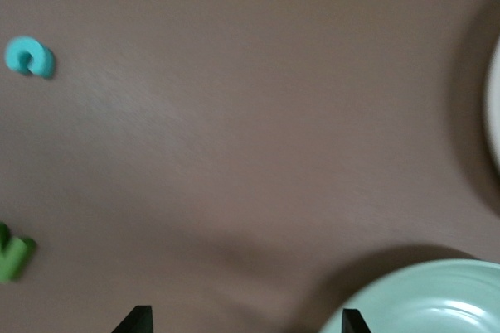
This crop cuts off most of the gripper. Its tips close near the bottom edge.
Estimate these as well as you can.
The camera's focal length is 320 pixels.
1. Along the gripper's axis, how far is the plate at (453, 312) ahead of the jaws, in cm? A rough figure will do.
5 cm
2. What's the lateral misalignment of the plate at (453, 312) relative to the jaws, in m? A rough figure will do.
0.14 m right
